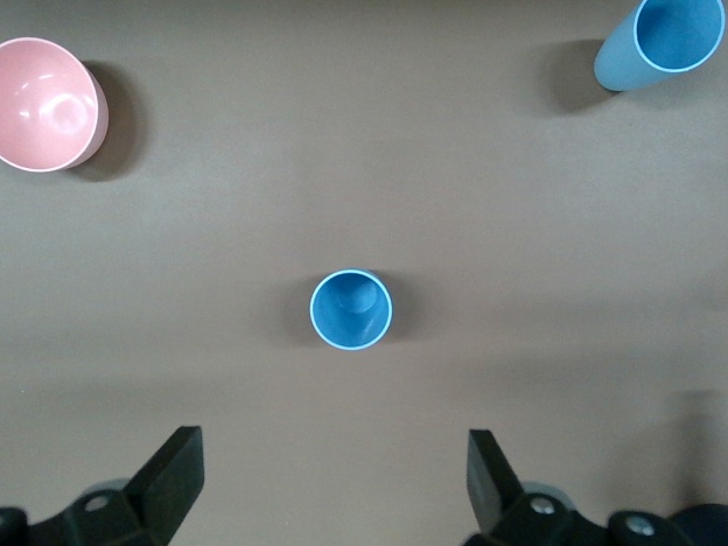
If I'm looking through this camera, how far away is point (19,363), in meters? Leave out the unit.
0.57

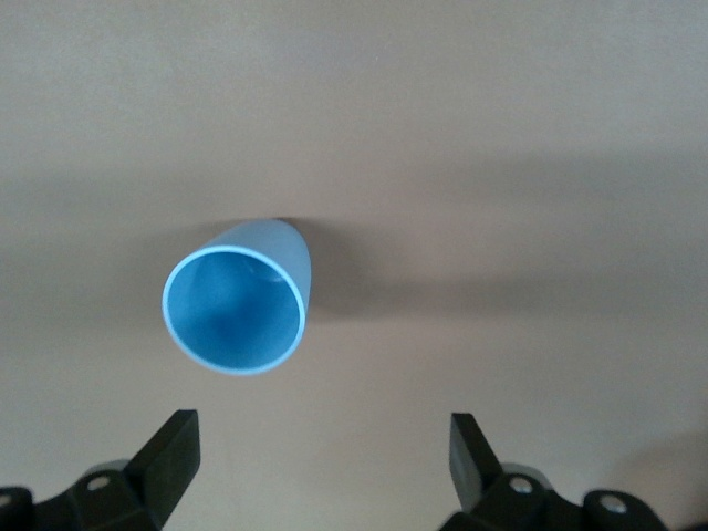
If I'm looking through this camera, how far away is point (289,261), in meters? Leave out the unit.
0.24

